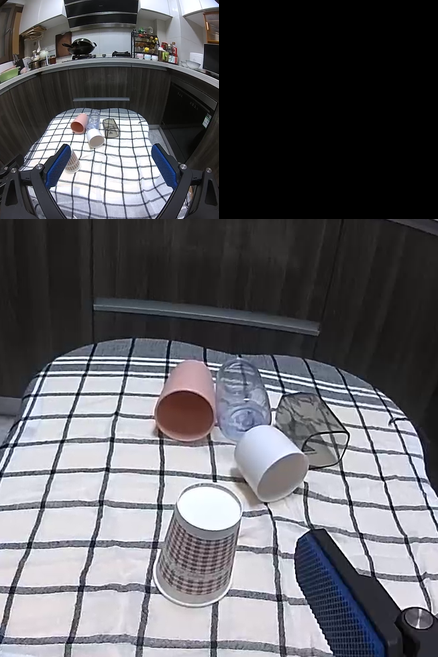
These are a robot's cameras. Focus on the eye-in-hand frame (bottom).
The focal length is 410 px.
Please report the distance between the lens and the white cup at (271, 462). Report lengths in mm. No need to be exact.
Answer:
420
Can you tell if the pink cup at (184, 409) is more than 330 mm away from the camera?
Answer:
Yes.
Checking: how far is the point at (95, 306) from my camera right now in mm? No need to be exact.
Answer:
985
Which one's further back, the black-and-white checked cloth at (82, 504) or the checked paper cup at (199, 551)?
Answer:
black-and-white checked cloth
